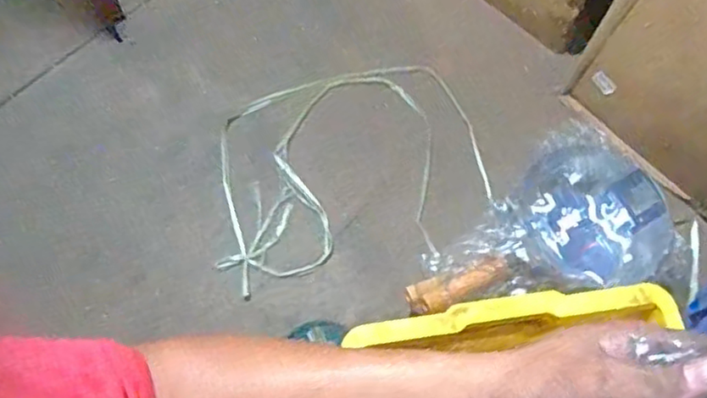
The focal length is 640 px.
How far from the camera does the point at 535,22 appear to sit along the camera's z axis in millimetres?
1184

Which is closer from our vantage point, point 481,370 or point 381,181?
point 481,370

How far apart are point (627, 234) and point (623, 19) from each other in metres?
0.33

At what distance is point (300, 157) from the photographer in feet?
3.56

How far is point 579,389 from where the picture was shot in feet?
1.02

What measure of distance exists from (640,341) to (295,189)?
79.0 centimetres

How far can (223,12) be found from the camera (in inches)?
54.83

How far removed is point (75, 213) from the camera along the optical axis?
1.07 m

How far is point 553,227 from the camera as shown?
3.322ft

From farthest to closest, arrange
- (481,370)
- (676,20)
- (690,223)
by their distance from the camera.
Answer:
1. (690,223)
2. (676,20)
3. (481,370)

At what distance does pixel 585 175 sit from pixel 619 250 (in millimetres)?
128

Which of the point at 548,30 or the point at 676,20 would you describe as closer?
the point at 676,20

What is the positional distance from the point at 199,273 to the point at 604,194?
656 millimetres

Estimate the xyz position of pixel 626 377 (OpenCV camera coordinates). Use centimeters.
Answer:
(13.2, 8.6, 30.7)

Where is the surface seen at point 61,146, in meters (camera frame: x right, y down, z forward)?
(-0.516, -0.092, 1.128)

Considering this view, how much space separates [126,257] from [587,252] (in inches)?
29.25

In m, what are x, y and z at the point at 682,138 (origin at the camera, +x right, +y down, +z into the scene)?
(0.530, -0.098, 1.027)

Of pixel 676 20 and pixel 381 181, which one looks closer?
pixel 676 20

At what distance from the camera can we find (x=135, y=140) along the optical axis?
1.15m

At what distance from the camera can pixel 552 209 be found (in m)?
1.02

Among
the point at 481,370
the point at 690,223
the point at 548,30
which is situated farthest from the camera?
the point at 548,30

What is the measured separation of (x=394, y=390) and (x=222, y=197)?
74.9cm

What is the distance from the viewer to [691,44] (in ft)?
3.04
